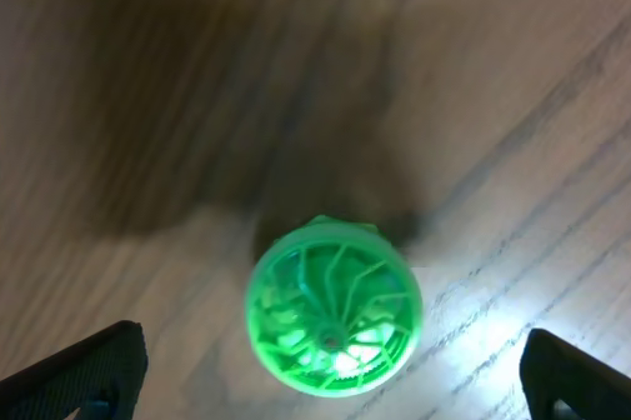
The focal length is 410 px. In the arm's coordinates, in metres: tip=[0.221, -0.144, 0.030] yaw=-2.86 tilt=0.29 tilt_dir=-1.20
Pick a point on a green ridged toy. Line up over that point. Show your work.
Green ridged toy: at (332, 300)
Where the gripper would land: (328, 325)
Gap right in the image ≈ 0.001 m
Gap up in the image ≈ 0.007 m
Image right, in the arm's axes = (cos(yaw), sin(yaw)) = (cos(-2.86), sin(-2.86)) = (-0.961, -0.278)
Image up, in the arm's axes = (-sin(yaw), cos(yaw)) = (0.278, -0.961)
Move = gap right × image right + gap up × image up = 0.001 × (-0.961, -0.278) + 0.007 × (0.278, -0.961) = (0.001, -0.007) m
Target = tip + move = (0.221, -0.144) + (0.001, -0.007) = (0.222, -0.151) m
Distance to move = √(0.001² + (-0.007)²) = 0.007 m
Lined up to begin with (within 0.02 m)? 0.007 < 0.02, so yes
